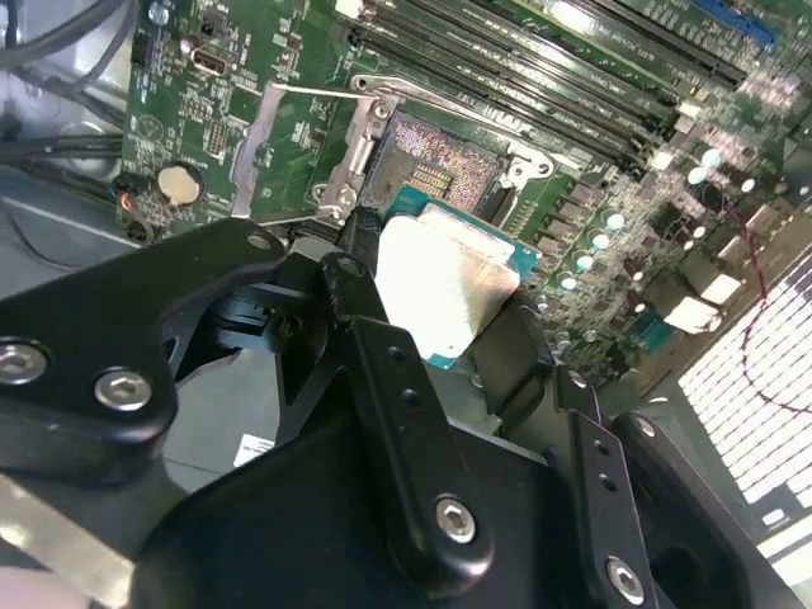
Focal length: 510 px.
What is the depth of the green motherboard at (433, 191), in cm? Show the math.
Real size ≈ 31.3 cm
Edge pixels: (127, 191), (787, 191)
Apparent size = 787 − 127 = 660 px
Distance from the camera = focal length × real size / apparent size = 510 × 31.3 / 660 = 24.2 cm
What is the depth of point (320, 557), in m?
0.058
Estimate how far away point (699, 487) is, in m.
0.099
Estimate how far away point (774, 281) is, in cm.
23.4
